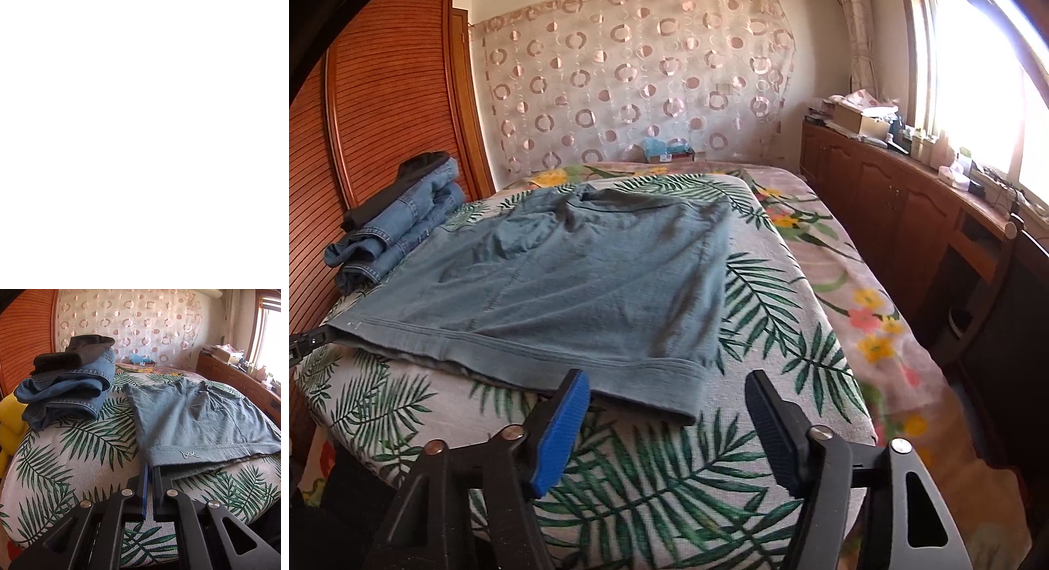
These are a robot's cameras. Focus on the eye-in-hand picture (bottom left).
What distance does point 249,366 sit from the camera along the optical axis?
1211 millimetres

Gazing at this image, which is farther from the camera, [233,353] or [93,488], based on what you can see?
[233,353]

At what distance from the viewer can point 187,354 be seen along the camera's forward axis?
185.1 centimetres

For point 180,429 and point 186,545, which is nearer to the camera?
point 186,545

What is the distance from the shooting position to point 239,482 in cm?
14.0

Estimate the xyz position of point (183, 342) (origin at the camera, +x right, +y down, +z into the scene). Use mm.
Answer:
(647, -1391, 1710)

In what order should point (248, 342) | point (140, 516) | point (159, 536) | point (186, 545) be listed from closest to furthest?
point (186, 545) < point (140, 516) < point (159, 536) < point (248, 342)

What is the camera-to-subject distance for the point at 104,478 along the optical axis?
142 mm

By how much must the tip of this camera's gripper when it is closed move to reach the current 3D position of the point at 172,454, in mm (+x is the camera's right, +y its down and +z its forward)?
(27, -12, 18)

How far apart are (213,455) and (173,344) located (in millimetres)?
2130

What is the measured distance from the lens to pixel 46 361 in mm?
168

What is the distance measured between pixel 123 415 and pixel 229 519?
216 mm

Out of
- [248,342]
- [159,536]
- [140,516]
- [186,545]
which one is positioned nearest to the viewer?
[186,545]

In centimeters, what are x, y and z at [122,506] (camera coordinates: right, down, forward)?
(-1.0, 4.2, 6.4)

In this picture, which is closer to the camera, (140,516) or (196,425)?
(140,516)

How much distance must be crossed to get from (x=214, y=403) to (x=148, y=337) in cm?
192.0

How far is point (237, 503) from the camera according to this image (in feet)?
0.379

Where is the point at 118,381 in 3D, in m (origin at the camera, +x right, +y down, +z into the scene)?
(-0.065, -0.138, 0.364)

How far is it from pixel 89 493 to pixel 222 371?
1.981 metres

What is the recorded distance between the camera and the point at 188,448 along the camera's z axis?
16.2 centimetres

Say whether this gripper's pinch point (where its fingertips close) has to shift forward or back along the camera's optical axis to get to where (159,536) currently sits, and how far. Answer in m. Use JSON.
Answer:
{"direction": "back", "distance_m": 0.033}

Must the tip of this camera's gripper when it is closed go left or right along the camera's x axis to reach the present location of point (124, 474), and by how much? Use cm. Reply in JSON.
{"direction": "left", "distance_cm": 2.8}

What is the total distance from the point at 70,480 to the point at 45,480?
37mm

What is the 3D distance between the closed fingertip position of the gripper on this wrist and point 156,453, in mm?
22

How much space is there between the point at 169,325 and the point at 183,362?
0.674 metres

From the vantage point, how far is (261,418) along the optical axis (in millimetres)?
272

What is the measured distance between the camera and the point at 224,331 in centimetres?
146.8
